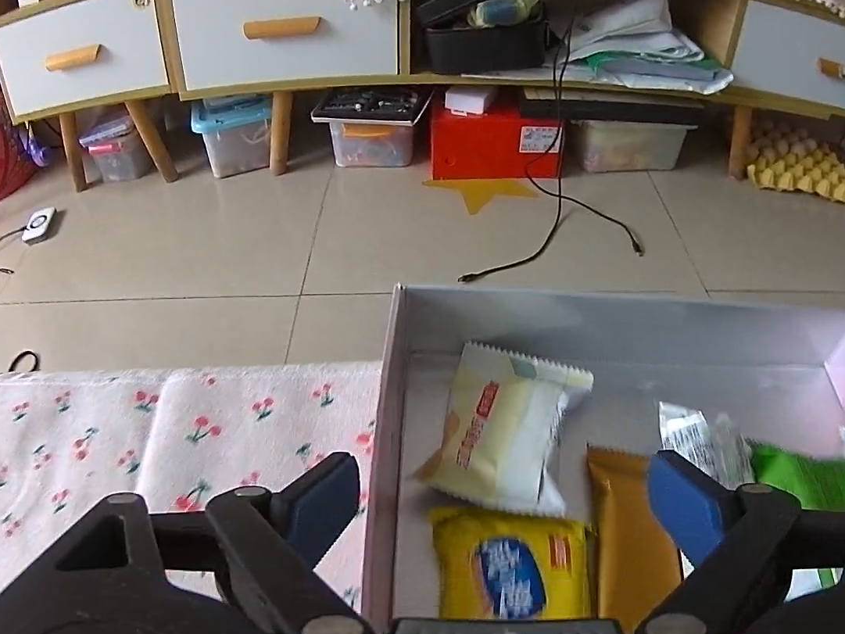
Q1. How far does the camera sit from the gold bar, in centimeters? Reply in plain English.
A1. Its depth is about 20.9 cm.

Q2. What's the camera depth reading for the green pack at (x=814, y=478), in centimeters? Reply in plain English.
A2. 20.5 cm, roughly.

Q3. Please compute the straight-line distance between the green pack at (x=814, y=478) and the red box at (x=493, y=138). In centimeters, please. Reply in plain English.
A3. Best guess: 83.3 cm.

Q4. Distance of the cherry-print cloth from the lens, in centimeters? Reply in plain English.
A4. Approximately 22.6 cm.

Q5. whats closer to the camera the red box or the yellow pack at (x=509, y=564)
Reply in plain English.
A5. The yellow pack is closer.

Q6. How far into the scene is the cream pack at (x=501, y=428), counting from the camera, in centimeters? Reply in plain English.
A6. Looks like 23.9 cm.

